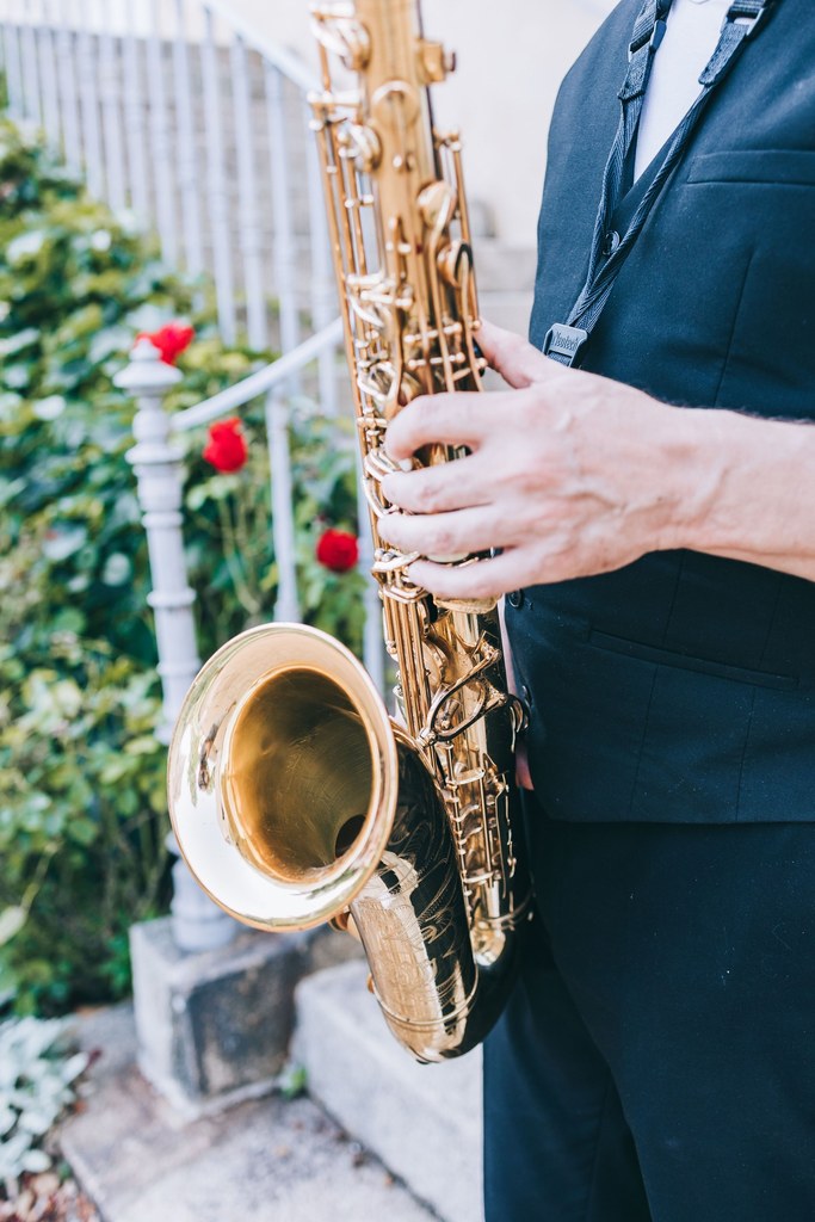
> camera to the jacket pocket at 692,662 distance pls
80.4 cm
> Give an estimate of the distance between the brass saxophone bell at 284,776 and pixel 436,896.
11.1 cm
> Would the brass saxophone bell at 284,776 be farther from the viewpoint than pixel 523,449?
yes
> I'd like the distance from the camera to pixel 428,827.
87.7 cm
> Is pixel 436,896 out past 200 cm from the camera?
no
